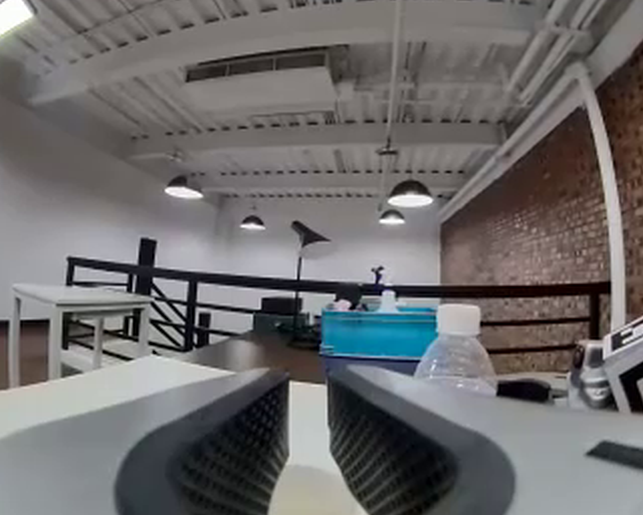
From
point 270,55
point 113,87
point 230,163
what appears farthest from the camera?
point 230,163

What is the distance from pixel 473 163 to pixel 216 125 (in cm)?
395.6

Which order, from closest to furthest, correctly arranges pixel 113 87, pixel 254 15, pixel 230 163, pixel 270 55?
pixel 254 15 → pixel 270 55 → pixel 113 87 → pixel 230 163

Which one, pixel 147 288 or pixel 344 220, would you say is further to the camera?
pixel 344 220

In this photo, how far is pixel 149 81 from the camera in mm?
2646

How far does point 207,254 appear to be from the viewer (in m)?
5.06

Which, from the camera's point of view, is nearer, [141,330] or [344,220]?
[141,330]

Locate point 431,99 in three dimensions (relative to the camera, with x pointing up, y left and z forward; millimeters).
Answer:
(1630, -1173, 2841)

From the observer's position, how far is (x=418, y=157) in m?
4.37

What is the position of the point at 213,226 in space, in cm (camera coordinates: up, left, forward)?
(53.1, 188.8, 510.4)

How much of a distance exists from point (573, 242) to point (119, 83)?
4.89 metres

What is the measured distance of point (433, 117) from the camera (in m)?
3.34

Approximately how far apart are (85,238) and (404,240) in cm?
491.8

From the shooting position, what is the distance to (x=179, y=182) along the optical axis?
11.649ft

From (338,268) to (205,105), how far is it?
3.32 m

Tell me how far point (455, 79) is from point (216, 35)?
212.2 cm

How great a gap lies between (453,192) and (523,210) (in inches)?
72.49

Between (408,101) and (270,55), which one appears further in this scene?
(408,101)

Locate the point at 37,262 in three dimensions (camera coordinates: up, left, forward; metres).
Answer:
(-0.155, 3.437, 2.833)

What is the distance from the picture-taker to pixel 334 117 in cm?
349.7

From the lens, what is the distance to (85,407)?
399 millimetres

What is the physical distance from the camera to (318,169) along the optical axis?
485.8cm

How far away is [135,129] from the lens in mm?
3764
